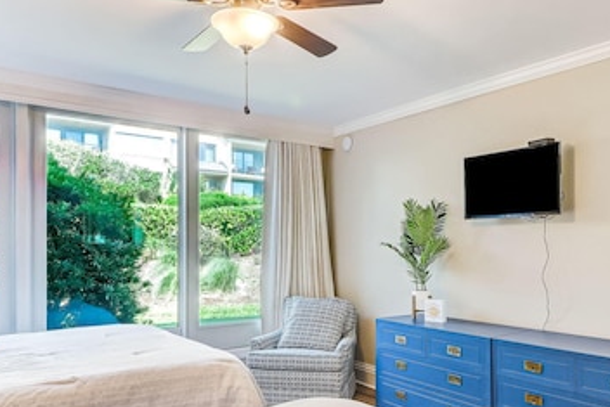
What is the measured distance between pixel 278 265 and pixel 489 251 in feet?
6.39

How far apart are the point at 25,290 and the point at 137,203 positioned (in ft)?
3.27

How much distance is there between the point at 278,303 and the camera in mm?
4527

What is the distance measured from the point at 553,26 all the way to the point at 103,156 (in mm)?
3241

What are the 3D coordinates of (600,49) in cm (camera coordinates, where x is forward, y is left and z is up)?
(283, -171, 89)

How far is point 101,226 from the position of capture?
404 centimetres

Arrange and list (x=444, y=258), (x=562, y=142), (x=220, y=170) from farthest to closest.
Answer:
(x=220, y=170)
(x=444, y=258)
(x=562, y=142)

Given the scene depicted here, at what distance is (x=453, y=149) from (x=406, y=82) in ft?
2.02

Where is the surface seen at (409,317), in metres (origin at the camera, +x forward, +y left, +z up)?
(3.64, -0.79, -0.86)

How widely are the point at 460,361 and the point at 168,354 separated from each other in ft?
5.60

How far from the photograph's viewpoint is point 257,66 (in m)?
3.38

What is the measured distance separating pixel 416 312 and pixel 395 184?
1.14 meters

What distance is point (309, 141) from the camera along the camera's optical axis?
4850 mm

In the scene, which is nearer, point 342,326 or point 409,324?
point 409,324

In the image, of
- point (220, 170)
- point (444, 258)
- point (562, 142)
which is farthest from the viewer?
point (220, 170)

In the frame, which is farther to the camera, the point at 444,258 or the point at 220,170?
the point at 220,170

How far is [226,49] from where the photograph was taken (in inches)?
124

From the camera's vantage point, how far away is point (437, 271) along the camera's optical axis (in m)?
3.80

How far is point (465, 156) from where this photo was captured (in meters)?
3.65

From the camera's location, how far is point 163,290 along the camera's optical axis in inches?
167

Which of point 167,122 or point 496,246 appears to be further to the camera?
point 167,122

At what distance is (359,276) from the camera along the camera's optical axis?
456 cm

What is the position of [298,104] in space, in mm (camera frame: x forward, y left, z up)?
(4208, 23, 775)
